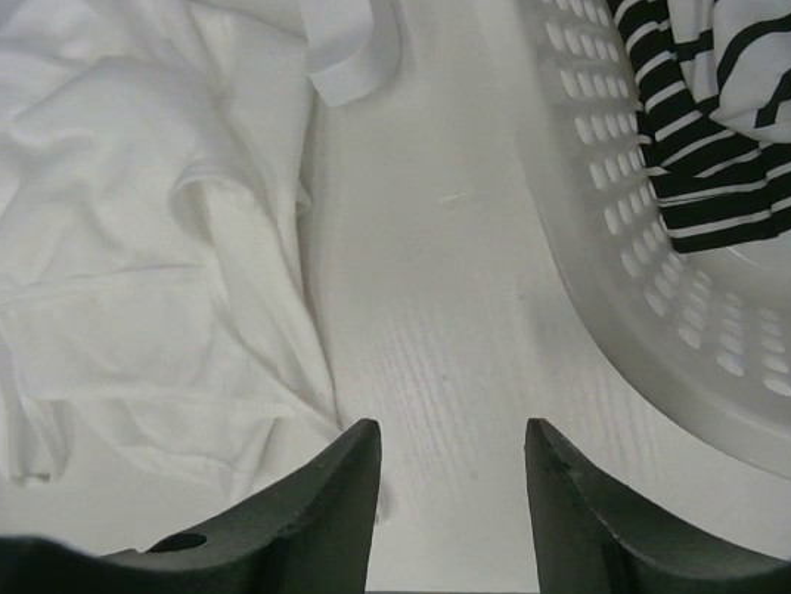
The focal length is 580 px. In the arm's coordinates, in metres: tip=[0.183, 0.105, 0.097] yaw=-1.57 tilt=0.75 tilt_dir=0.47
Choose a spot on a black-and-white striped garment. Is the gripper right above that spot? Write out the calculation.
Black-and-white striped garment: pixel (729, 188)
Spot straight below the gripper: (540, 356)
Gap right in the image ≈ 0.062 m
Gap up in the image ≈ 0.061 m
Image right, in the arm's axes = (cos(yaw), sin(yaw)) = (cos(-1.57), sin(-1.57)) = (0.001, -1.000)
Image up, in the arm's axes = (-sin(yaw), cos(yaw)) = (1.000, 0.001)
Move = gap right × image right + gap up × image up = 0.062 × (0.001, -1.000) + 0.061 × (1.000, 0.001) = (0.061, -0.062) m
Target = tip + move = (0.183, 0.105) + (0.061, -0.062) = (0.244, 0.043) m
Distance to move = √(0.061² + (-0.062)²) = 0.087 m
Lined up (within 0.02 m)? 0.087 ≥ 0.02, so no
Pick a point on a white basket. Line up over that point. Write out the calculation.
White basket: pixel (788, 349)
Spot straight below the gripper: (540, 356)
Gap right in the image ≈ 0.080 m
Gap up in the image ≈ 0.019 m
Image right, in the arm's axes = (cos(yaw), sin(yaw)) = (cos(-1.57), sin(-1.57)) = (0.001, -1.000)
Image up, in the arm's axes = (-sin(yaw), cos(yaw)) = (1.000, 0.001)
Move = gap right × image right + gap up × image up = 0.080 × (0.001, -1.000) + 0.019 × (1.000, 0.001) = (0.019, -0.080) m
Target = tip + move = (0.183, 0.105) + (0.019, -0.080) = (0.202, 0.025) m
Distance to move = √(0.019² + (-0.080)²) = 0.082 m
Lined up to begin with (within 0.02 m)? 0.082 ≥ 0.02, so no
